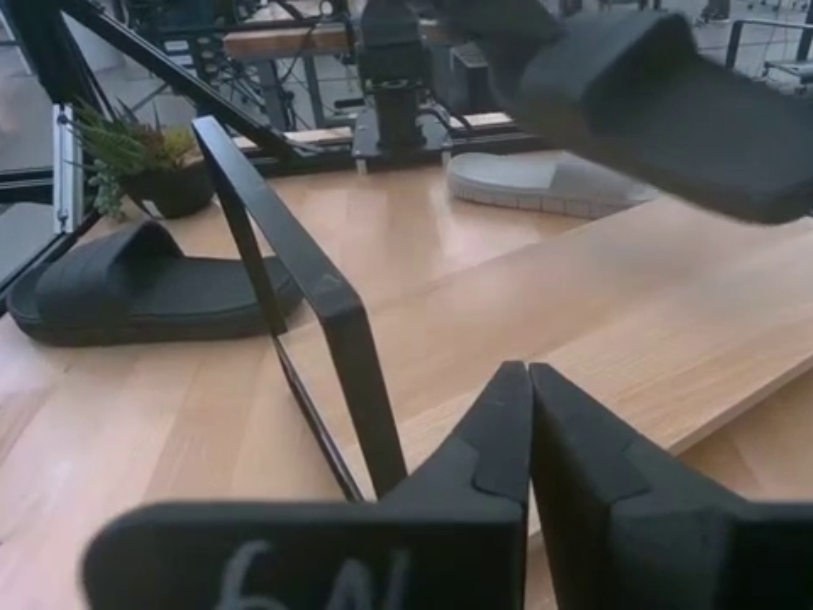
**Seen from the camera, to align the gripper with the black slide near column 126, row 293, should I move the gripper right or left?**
Left

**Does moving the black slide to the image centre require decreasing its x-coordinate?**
No

